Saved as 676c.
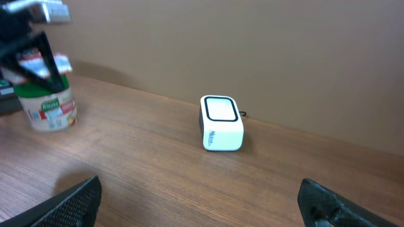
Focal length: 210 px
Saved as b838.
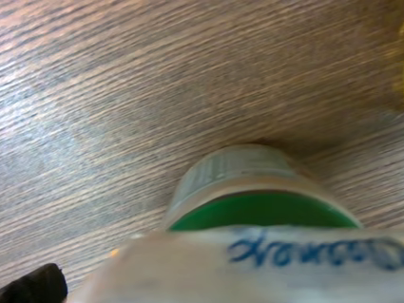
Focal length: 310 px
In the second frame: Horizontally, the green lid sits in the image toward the right.
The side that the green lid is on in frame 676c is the left.
